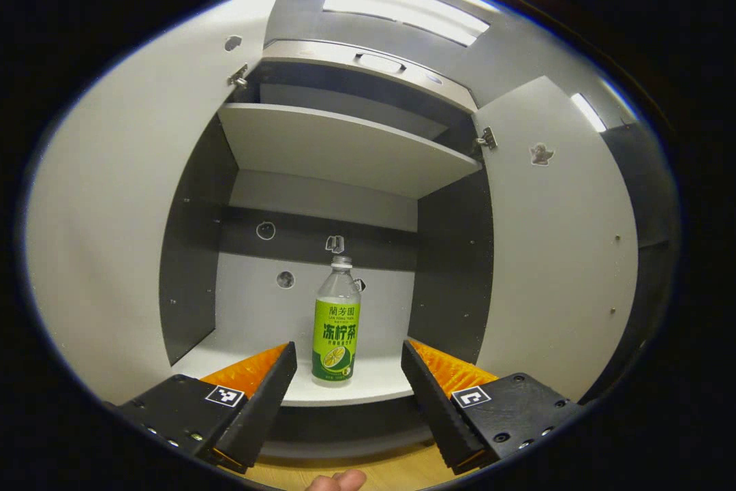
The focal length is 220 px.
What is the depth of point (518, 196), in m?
0.25
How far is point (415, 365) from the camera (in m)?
0.11
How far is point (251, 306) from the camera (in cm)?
41.8
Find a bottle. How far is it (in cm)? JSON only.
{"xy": [339, 297], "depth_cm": 25.3}
